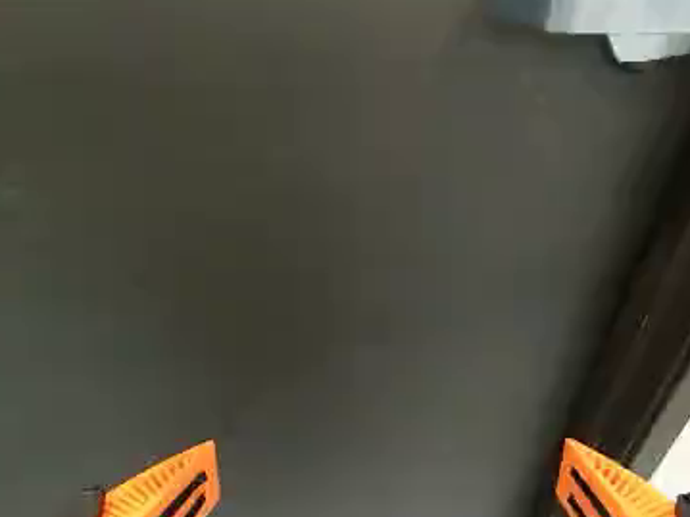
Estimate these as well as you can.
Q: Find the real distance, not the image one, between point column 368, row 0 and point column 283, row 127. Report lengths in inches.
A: 3.5 in
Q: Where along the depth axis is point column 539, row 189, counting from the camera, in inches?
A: 14.6 in
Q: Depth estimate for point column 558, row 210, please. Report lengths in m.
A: 0.380 m
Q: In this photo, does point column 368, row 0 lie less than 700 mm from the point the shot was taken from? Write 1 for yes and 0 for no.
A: 1
